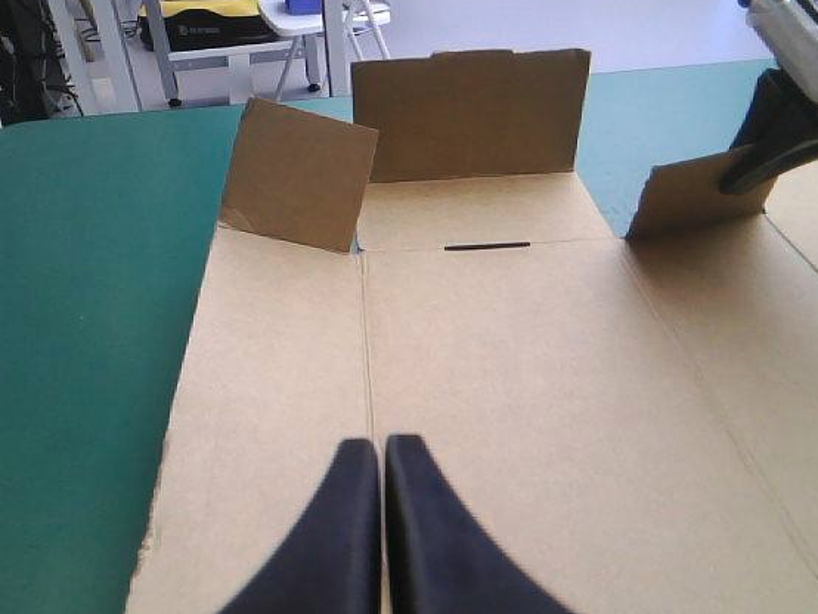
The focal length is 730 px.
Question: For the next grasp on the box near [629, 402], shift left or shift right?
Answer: Right

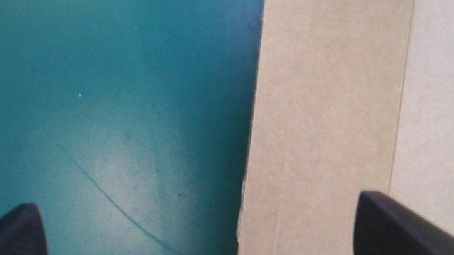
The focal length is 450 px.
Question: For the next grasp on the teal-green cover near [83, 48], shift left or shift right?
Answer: Left

